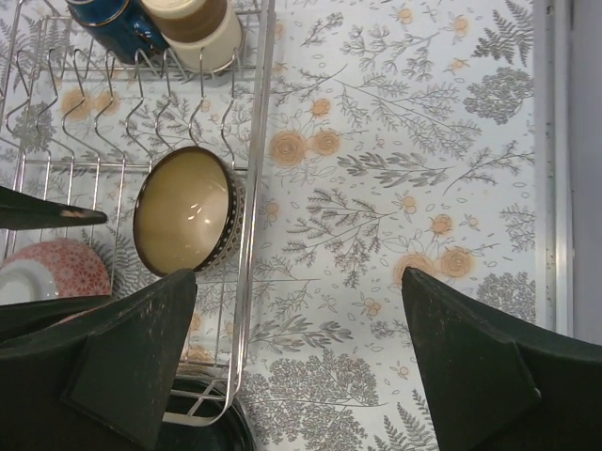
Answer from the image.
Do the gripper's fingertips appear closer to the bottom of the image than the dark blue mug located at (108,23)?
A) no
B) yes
B)
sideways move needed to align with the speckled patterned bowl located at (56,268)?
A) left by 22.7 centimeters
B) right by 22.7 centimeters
A)
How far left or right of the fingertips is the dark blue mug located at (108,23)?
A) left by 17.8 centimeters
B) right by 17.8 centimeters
A)
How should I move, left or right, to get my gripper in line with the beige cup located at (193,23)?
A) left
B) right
A)
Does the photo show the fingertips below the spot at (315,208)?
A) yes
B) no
A)
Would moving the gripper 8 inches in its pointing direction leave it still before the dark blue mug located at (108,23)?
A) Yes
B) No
A)
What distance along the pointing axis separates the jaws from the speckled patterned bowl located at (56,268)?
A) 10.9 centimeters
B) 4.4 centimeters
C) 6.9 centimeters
A)
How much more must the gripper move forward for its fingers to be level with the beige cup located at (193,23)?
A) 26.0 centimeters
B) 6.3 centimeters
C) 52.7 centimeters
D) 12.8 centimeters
A)
